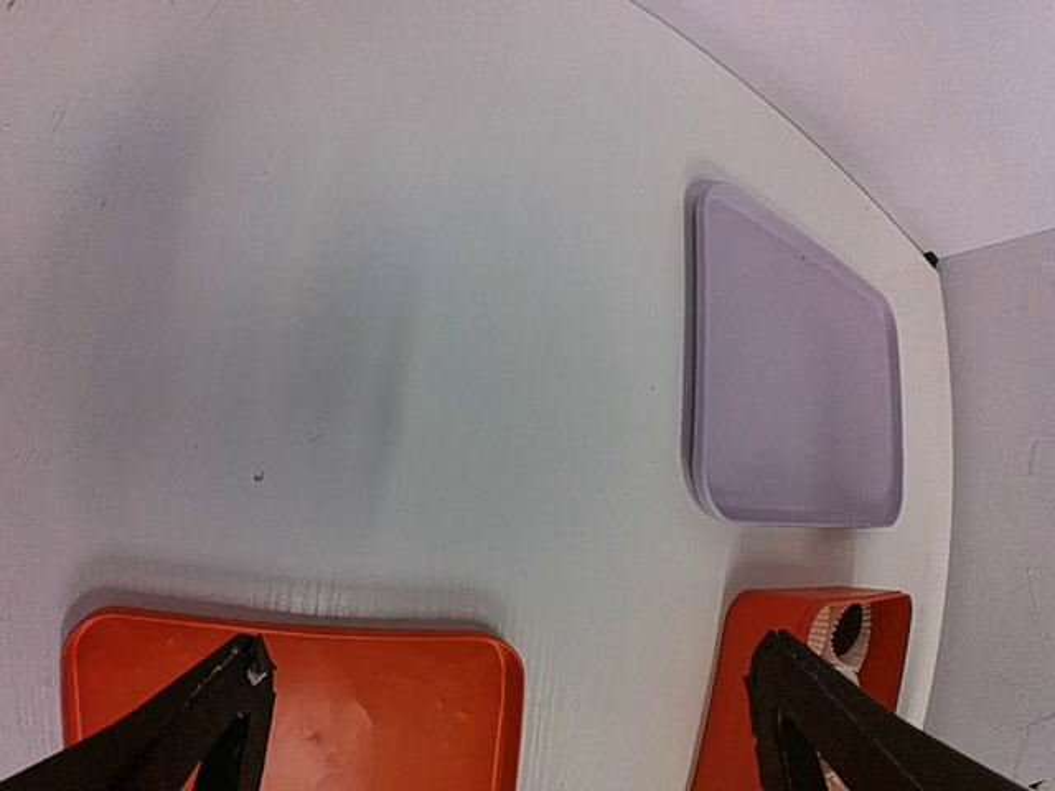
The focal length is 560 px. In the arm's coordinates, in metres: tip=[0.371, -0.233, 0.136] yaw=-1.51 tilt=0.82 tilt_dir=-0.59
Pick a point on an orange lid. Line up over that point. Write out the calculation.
Orange lid: at (379, 709)
Spot straight below the gripper: (327, 572)
Error right in the picture ≈ 0.019 m
Error up in the picture ≈ -0.059 m
Picture right, in the arm's axes = (cos(yaw), sin(yaw)) = (cos(-1.51), sin(-1.51)) = (0.061, -0.998)
Picture up, in the arm's axes = (-sin(yaw), cos(yaw)) = (0.998, 0.061)
Move = error right · picture right + error up · picture up = 0.019 · (0.061, -0.998) + (-0.059) · (0.998, 0.061) = (-0.058, -0.023) m
Goal = tip + move = (0.371, -0.233) + (-0.058, -0.023) = (0.313, -0.256) m
Distance to move = √((-0.058)² + (-0.023)²) = 0.062 m
Lined up before the move (within 0.02 m)? 0.062 ≥ 0.02, so no
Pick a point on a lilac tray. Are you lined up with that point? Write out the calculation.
Lilac tray: at (797, 411)
Spot straight below the gripper: (327, 572)
Error right in the picture ≈ 0.311 m
Error up in the picture ≈ 0.083 m
Picture right, in the arm's axes = (cos(yaw), sin(yaw)) = (cos(-1.51), sin(-1.51)) = (0.061, -0.998)
Picture up, in the arm's axes = (-sin(yaw), cos(yaw)) = (0.998, 0.061)
Move = error right · picture right + error up · picture up = 0.311 · (0.061, -0.998) + 0.083 · (0.998, 0.061) = (0.102, -0.305) m
Goal = tip + move = (0.371, -0.233) + (0.102, -0.305) = (0.473, -0.538) m
Distance to move = √(0.102² + (-0.305)²) = 0.322 m
Lined up (within 0.02 m)? 0.322 ≥ 0.02, so no
